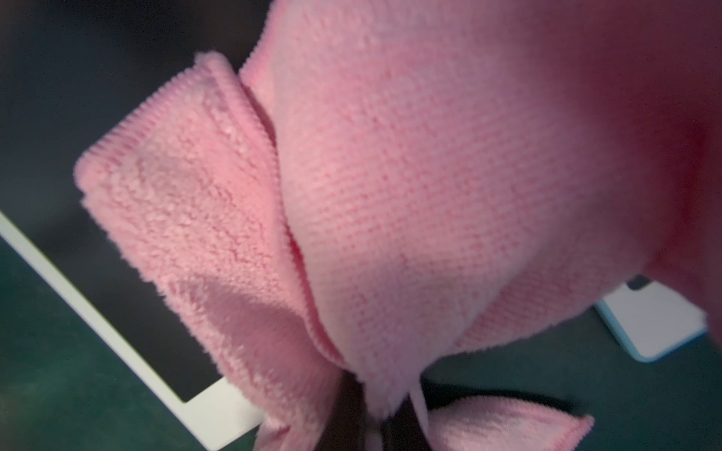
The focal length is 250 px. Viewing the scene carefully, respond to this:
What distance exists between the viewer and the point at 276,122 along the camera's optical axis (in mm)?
71

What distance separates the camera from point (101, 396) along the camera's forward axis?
0.122 metres

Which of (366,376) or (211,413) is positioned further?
(211,413)

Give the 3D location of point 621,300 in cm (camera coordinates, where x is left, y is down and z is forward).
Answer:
(-9.9, 2.8, 9.5)

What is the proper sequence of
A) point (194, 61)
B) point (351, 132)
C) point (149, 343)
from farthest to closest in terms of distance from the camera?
1. point (149, 343)
2. point (194, 61)
3. point (351, 132)

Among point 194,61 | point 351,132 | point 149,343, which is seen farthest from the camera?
point 149,343

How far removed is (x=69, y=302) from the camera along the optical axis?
0.350 feet

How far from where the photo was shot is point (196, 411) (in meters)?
0.118

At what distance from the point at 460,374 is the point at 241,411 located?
0.329 ft

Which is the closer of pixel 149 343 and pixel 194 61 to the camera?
pixel 194 61

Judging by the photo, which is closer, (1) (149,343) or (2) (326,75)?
(2) (326,75)

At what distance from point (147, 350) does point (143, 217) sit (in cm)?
7.1

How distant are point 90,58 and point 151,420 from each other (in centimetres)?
14.8

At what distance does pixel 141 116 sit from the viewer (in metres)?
0.075

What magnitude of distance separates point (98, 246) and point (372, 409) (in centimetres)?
11.7

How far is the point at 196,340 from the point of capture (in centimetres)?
10.8

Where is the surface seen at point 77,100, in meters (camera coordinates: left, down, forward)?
(0.097, -0.039, 0.087)

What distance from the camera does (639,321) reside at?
96mm

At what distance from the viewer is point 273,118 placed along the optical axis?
7.2cm

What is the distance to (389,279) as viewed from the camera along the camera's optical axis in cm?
6.6

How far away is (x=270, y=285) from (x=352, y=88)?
60mm

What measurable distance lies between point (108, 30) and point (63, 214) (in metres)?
0.065

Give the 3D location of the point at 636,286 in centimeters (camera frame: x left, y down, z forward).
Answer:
(-10.4, 2.3, 9.4)
